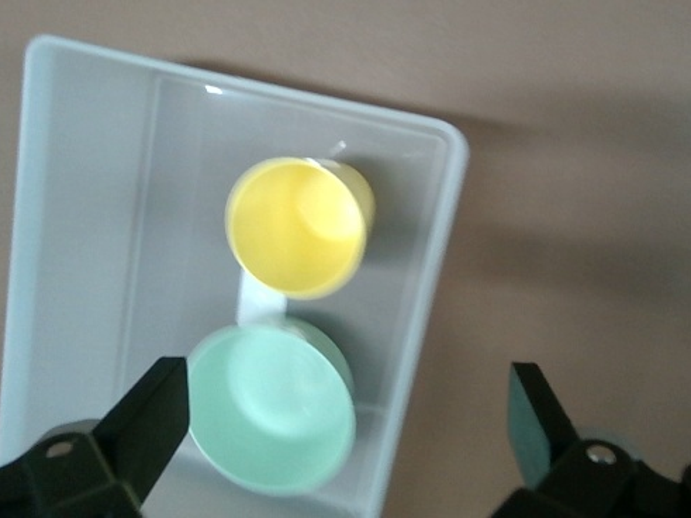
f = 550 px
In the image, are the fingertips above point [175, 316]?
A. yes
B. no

B

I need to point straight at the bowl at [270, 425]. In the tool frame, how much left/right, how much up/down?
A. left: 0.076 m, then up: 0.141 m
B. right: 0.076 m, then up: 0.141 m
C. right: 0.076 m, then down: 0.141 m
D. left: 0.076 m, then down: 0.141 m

D

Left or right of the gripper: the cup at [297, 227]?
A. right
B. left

B

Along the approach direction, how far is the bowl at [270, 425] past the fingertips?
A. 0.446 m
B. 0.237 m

B

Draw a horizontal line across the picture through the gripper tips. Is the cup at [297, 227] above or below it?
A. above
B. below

A

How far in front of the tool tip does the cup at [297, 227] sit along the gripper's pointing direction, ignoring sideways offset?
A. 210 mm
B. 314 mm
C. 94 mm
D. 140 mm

A

